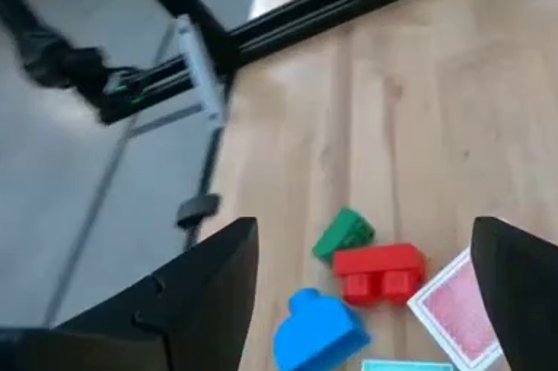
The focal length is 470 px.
The blue block at pixel (318, 333) — how much sideways and how much up or down to line up? Roughly is fine. Spell it out.
One centimetre to the left, then eighteen centimetres down

State the distance between the gripper fingertips and the red block at pixel (376, 272). Roughly is fine. Spell it out.
Twenty-five centimetres

How far ahead, along the approach direction, is the blue block at pixel (318, 333) from the gripper fingers? Roughly is fine. Spell it out.
Seventeen centimetres

